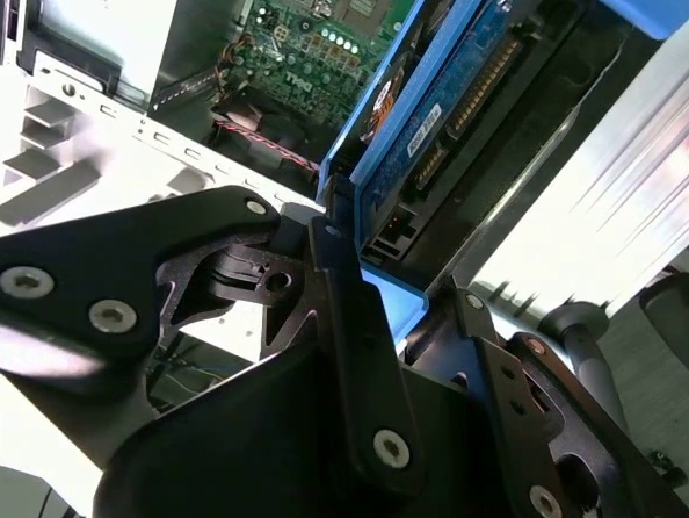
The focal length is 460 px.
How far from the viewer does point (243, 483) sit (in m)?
0.059

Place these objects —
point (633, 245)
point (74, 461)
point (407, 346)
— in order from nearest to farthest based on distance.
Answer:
point (74, 461) → point (407, 346) → point (633, 245)

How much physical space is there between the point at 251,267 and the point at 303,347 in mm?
30

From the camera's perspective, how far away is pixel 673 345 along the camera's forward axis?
0.703 metres

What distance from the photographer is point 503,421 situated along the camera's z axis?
8.2 cm

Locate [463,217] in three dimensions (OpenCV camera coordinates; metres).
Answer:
(0.033, -0.012, 0.129)

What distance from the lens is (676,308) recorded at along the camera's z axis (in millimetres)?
668

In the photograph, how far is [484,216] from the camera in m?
0.128

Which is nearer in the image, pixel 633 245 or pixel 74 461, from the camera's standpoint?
pixel 74 461

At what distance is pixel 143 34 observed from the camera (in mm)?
291

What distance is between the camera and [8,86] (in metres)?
0.480

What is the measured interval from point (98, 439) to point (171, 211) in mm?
45

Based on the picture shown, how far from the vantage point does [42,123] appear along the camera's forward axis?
0.451m

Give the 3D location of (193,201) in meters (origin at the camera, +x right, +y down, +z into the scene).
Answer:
(-0.032, -0.012, 0.097)

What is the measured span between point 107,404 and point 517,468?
0.064 m

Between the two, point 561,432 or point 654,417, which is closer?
point 561,432

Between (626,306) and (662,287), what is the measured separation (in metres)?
0.921

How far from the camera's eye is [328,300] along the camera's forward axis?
0.090 m

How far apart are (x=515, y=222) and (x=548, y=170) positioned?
41 millimetres

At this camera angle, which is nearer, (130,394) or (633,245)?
(130,394)

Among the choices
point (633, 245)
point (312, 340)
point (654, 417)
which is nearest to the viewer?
point (312, 340)

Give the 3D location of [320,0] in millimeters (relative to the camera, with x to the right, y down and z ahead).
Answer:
(-20, -221, 391)
